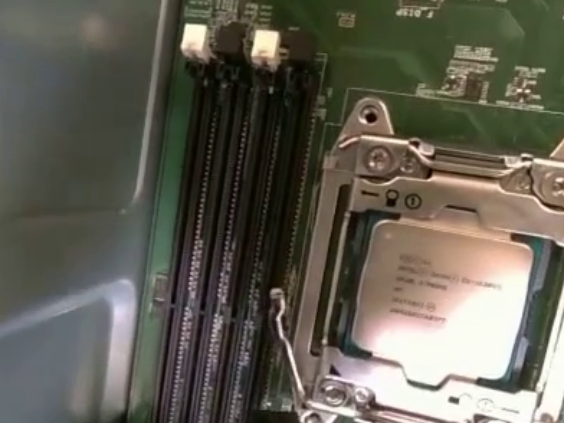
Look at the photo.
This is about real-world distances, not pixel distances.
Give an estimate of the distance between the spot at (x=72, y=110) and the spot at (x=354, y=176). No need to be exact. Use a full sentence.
As the crow flies, the spot at (x=72, y=110) to the spot at (x=354, y=176) is 78 millimetres.
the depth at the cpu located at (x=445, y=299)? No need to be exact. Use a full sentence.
The cpu located at (x=445, y=299) sits 158 millimetres from the camera.
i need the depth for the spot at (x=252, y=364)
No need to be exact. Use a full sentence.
The camera sees the spot at (x=252, y=364) at a depth of 177 millimetres.
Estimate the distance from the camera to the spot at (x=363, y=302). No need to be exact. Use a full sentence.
Looking through the camera, the spot at (x=363, y=302) is about 162 millimetres away.
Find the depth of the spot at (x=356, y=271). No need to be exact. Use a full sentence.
Measured from the camera, the spot at (x=356, y=271) is 164 millimetres away.
